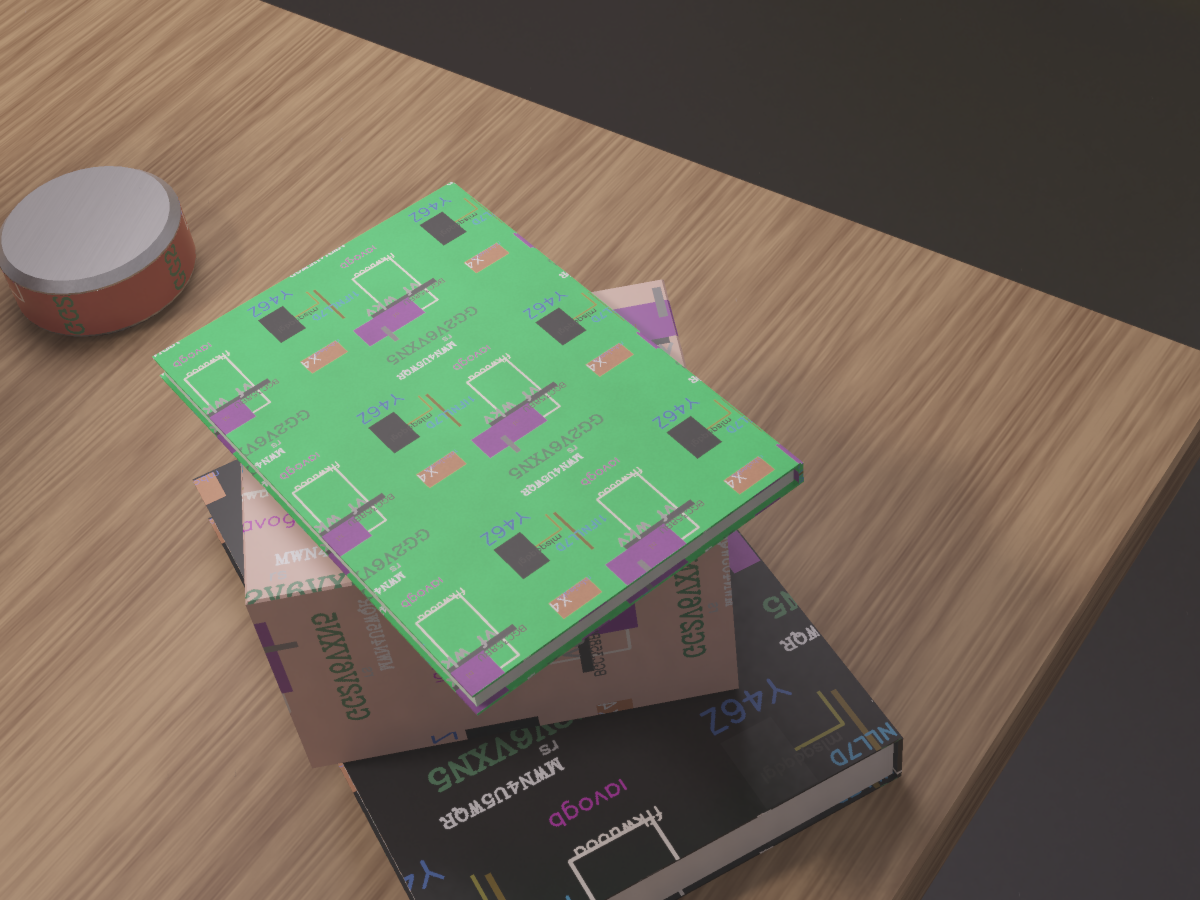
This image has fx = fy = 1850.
Operator: distance camera the book at 476,438
(Unit: mm) Just the number.
Robot: 594
Operator: distance camera the can at 97,251
(Unit: mm) Just the number.
Robot: 824
Operator: distance camera pixel 856,674
(Unit: mm) Just the number.
Robot: 679
Operator: distance camera pixel 643,306
(Unit: mm) Just the number.
Robot: 640
Operator: distance camera pixel 1066,887
(Unit: mm) Just the number.
Robot: 1262
